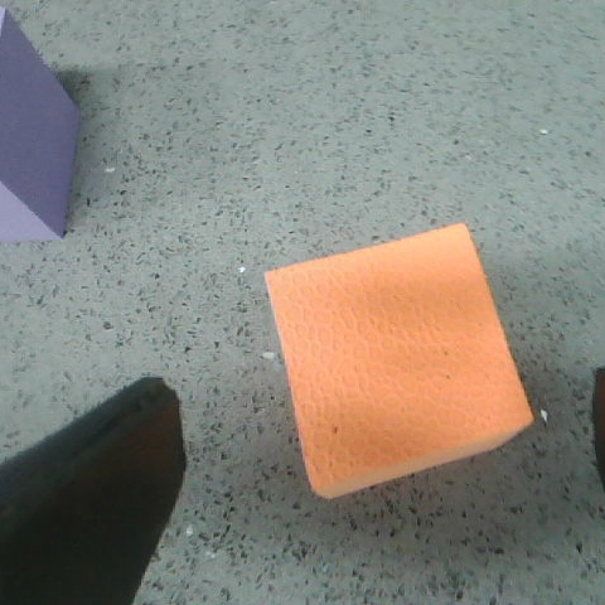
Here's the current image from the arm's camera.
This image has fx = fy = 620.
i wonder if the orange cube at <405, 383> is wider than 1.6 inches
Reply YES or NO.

YES

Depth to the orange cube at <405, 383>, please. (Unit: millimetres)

159 millimetres

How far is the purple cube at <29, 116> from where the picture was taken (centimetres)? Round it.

21 centimetres

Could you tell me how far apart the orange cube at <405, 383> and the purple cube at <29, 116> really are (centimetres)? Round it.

16 centimetres

